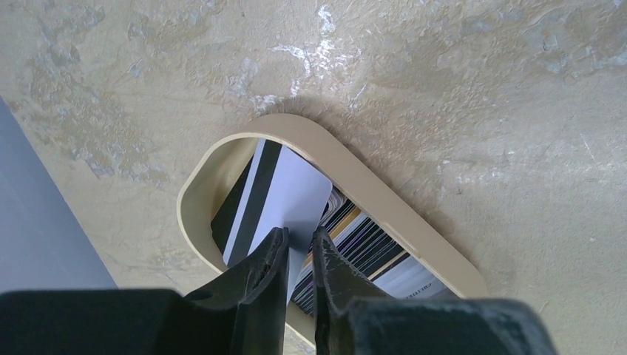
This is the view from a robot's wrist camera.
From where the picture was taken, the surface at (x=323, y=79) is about one hundred sixty-five millimetres away.
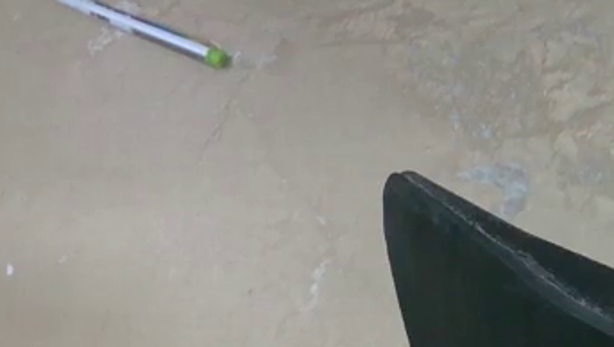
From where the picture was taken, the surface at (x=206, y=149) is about four hundred thirty millimetres away.
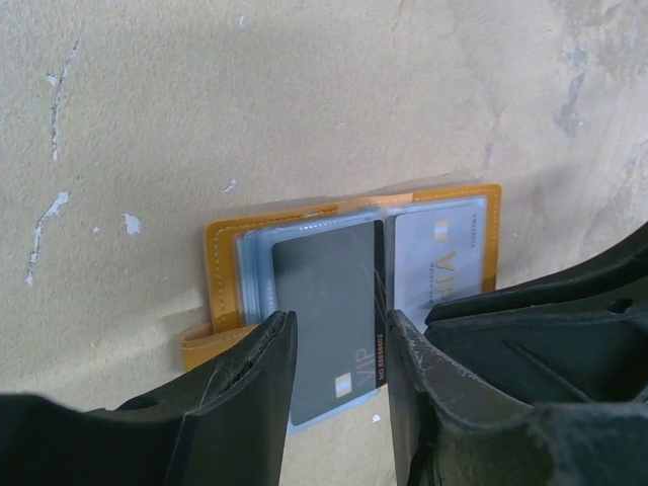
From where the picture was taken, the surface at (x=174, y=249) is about one hundred sixty-three millimetres away.
